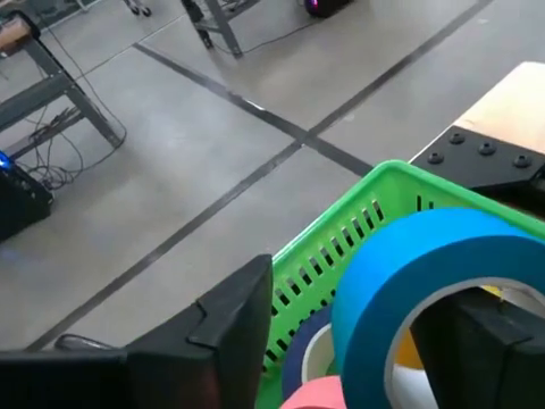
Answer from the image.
- How far does point (183, 138) sit from the blue tape roll at pixel (471, 283)?
A: 0.7 m
B: 2.4 m
C: 1.0 m
D: 1.6 m
- B
- How far away from the viewer does point (60, 247) sit?
A: 3.4 m
B: 1.2 m
C: 2.1 m
- C
- Q: distance between point (60, 247) and point (442, 124)?
A: 2.0 m
B: 4.0 m
- A
- hey which is further back, the blue tape roll at pixel (471, 283) or point (402, 73)
A: point (402, 73)
B: the blue tape roll at pixel (471, 283)
- A
- Of point (484, 282) and point (183, 138), is the latter farther from the camera?
A: Yes
B: No
- A
- Give the depth of point (442, 124) relative to the camera.
A: 0.7 m
B: 0.2 m
C: 0.3 m
D: 1.6 m
- D
